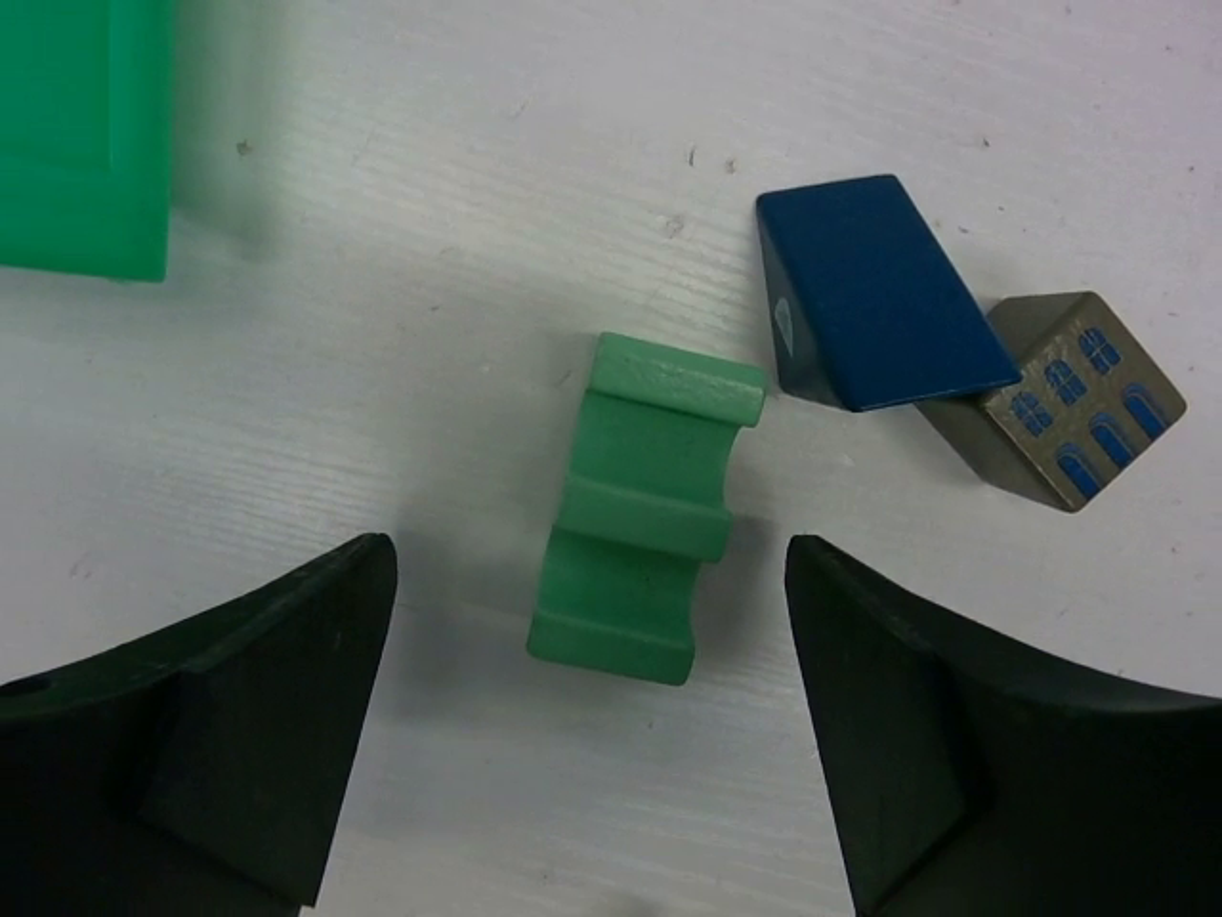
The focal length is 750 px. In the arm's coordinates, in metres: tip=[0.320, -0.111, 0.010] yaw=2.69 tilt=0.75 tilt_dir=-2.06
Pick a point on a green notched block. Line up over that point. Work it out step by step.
Green notched block: pixel (642, 516)
Where the gripper would land: (581, 587)
Error right in the picture ~ 0.011 m
Error up in the picture ~ 0.016 m
Picture right, in the arm's axes = (cos(yaw), sin(yaw)) = (cos(2.69), sin(2.69)) = (-0.900, 0.436)
Picture up, in the arm's axes = (-sin(yaw), cos(yaw)) = (-0.436, -0.900)
Move = error right * picture right + error up * picture up = 0.011 * (-0.900, 0.436) + 0.016 * (-0.436, -0.900) = (-0.017, -0.010) m
Target = tip + move = (0.320, -0.111) + (-0.017, -0.010) = (0.303, -0.121) m
Distance to move = sqrt((-0.017)**2 + (-0.010)**2) = 0.01972 m
Lined up to begin with (within 0.02 m)? 0.01972 < 0.02, so yes
